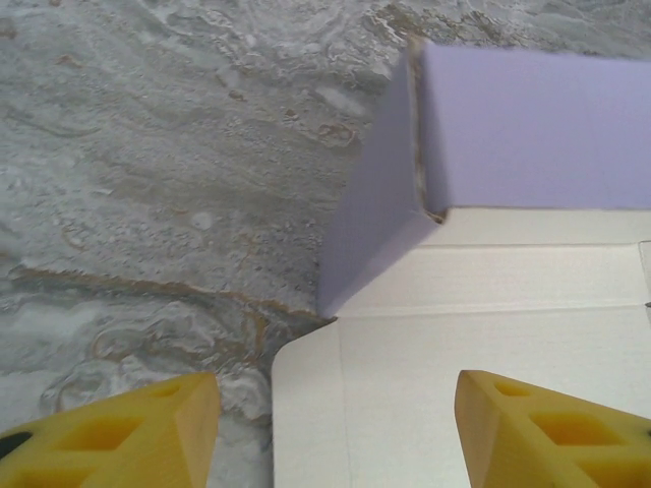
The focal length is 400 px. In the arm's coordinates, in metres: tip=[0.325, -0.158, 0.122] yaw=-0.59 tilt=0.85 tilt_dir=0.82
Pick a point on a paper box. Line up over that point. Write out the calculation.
Paper box: pixel (495, 231)
Where the gripper would land: (295, 400)
Gap right in the image ≈ 0.032 m
Gap up in the image ≈ 0.033 m
Image right, in the arm's axes = (cos(yaw), sin(yaw)) = (cos(-0.59), sin(-0.59)) = (0.831, -0.556)
Image up, in the arm's axes = (-sin(yaw), cos(yaw)) = (0.556, 0.831)
Move = gap right * image right + gap up * image up = 0.032 * (0.831, -0.556) + 0.033 * (0.556, 0.831) = (0.045, 0.010) m
Goal = tip + move = (0.325, -0.158) + (0.045, 0.010) = (0.370, -0.148) m
Length of the move = sqrt(0.045^2 + 0.010^2) = 0.046 m
Lined up before moving (within 0.02 m)? 0.046 >= 0.02, so no
